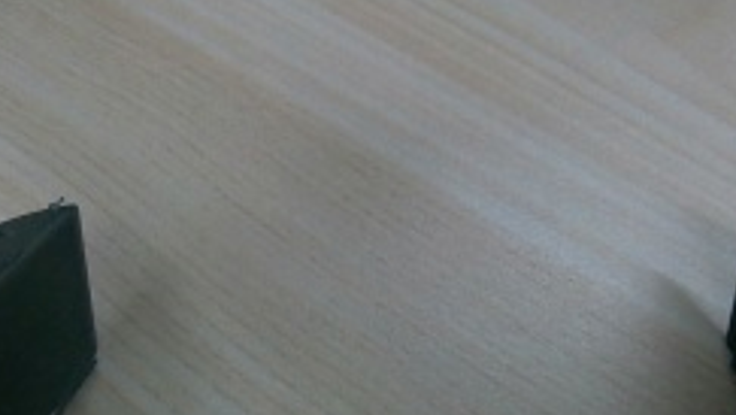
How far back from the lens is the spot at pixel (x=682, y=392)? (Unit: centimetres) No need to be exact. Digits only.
10
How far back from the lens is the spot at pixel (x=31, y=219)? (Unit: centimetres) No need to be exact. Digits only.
7
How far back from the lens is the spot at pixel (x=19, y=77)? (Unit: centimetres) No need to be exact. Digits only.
12
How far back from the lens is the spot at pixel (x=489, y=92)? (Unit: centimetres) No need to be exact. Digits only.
12
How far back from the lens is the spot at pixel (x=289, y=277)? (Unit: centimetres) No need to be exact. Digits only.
10
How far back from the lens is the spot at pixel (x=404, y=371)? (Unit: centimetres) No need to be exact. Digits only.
10
